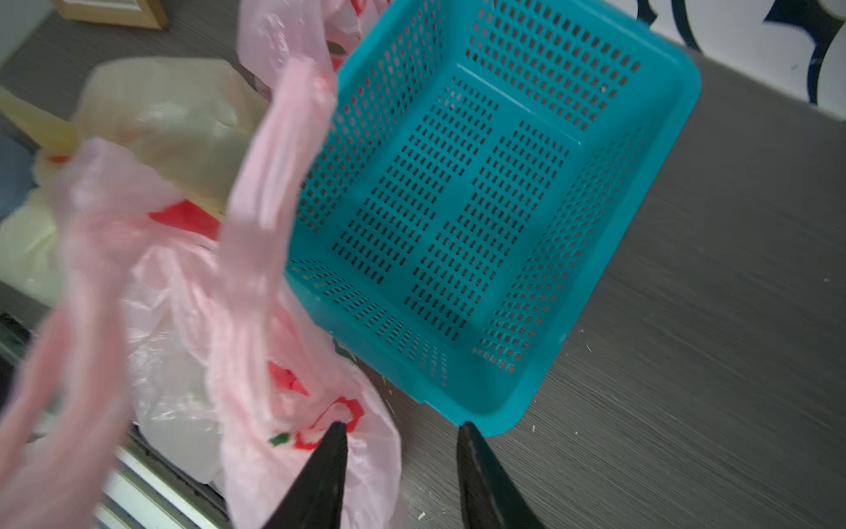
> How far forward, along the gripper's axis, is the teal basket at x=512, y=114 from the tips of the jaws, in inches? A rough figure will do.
13 inches
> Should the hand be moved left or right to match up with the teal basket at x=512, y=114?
Right
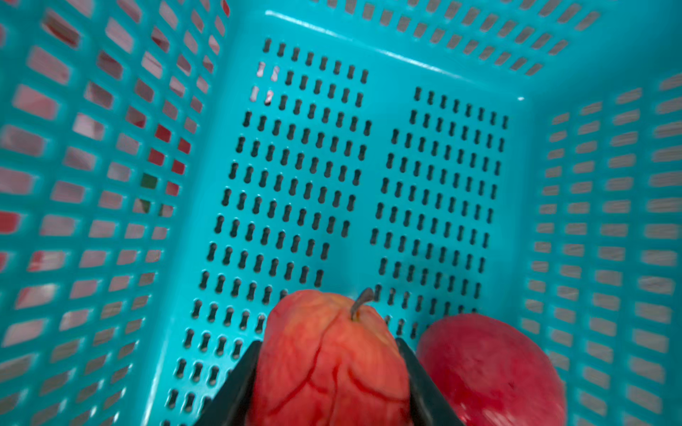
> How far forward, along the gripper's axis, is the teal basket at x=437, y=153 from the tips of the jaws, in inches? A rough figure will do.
4 inches
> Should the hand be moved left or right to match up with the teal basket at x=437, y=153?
Right
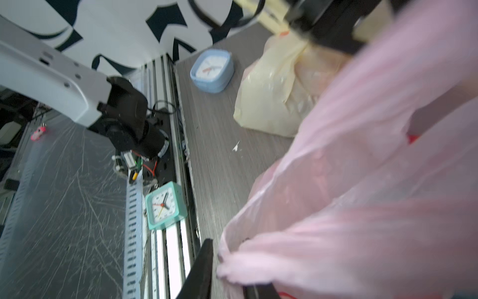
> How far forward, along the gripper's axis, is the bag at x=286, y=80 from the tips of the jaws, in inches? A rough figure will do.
7 inches
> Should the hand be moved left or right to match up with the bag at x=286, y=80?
Right
